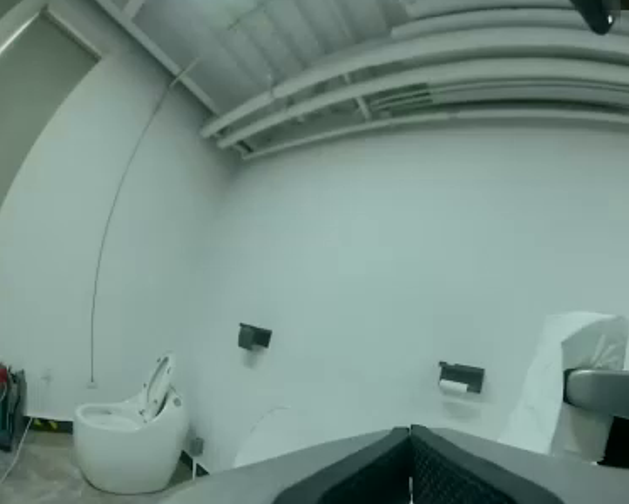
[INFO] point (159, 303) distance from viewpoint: 79.6 in
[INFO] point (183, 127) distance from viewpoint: 85.1 in
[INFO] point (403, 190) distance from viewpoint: 53.0 in
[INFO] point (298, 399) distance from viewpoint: 46.1 in
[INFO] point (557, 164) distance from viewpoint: 35.0 in
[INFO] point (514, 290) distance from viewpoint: 31.3 in
